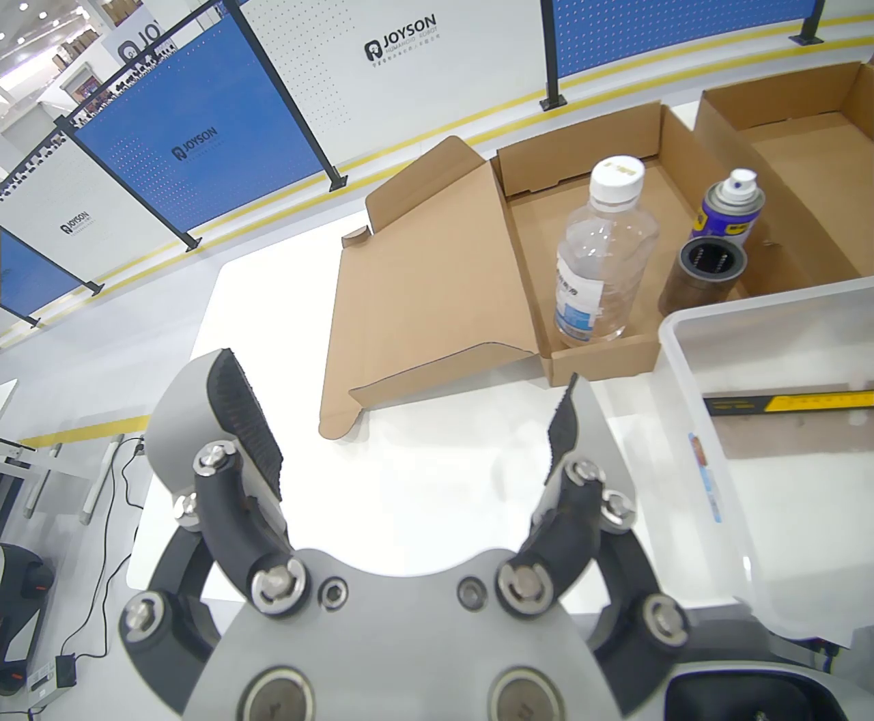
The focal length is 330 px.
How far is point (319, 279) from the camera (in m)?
0.550
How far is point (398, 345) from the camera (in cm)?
39.5
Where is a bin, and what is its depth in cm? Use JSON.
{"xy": [702, 436], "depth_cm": 19.5}
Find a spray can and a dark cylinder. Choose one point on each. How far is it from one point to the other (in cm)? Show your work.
Spray can: pixel (730, 211), depth: about 25.1 cm
Dark cylinder: pixel (702, 276), depth: about 25.7 cm
Gap in the image plane: about 5.9 cm
Depth gap = 25.7 - 25.1 = 0.6 cm
Distance = sqrt(gap in the image plane^2 + depth gap^2) = sqrt(5.9^2 + 0.6^2) = 5.9 cm
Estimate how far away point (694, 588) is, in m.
0.227
